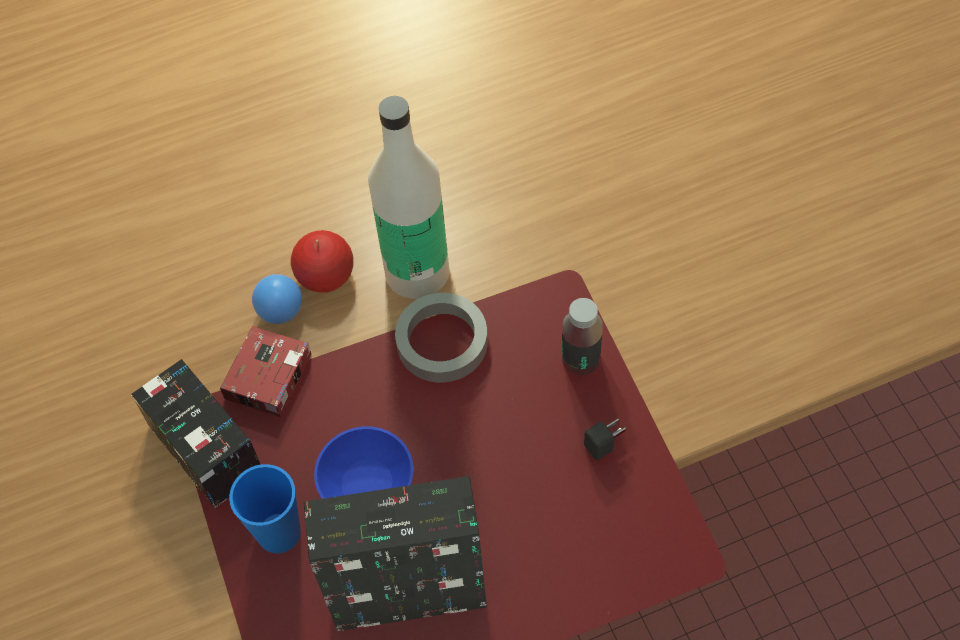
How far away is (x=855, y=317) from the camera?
1563mm

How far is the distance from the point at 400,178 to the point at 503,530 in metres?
0.384

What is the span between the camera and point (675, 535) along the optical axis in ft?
4.716

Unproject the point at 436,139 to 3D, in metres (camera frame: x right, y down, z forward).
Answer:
(-0.054, -0.225, 1.715)

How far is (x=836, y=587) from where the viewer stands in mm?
2105

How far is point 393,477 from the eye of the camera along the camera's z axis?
1.478m

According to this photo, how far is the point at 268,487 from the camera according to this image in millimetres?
1417

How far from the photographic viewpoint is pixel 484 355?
1554 mm

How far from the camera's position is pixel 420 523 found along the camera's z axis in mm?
1239

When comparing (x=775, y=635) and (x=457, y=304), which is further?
(x=775, y=635)

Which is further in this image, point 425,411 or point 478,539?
point 425,411

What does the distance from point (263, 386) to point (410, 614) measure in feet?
1.009

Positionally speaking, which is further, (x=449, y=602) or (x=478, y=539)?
(x=449, y=602)

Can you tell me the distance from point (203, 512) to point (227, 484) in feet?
0.150

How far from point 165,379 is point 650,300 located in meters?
0.552

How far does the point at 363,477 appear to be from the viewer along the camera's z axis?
1480 mm

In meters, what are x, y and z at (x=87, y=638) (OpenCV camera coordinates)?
(-0.401, 0.326, 1.406)
